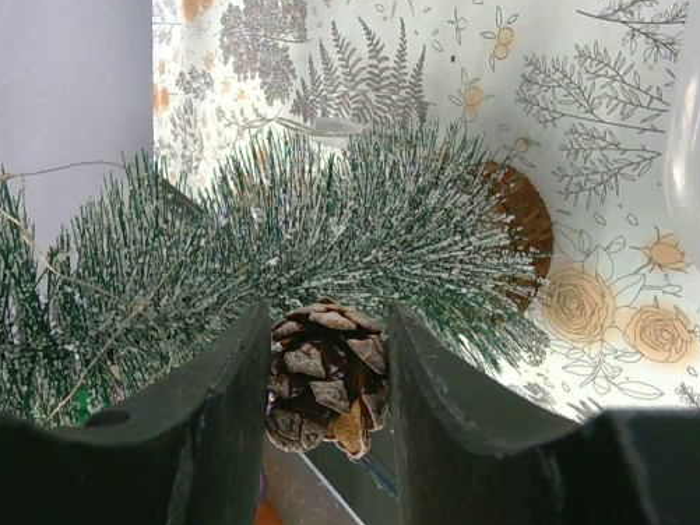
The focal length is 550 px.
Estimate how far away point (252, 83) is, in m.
0.509
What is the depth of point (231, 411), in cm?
7.7
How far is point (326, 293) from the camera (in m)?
0.222
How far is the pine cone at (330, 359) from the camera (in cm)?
13.8
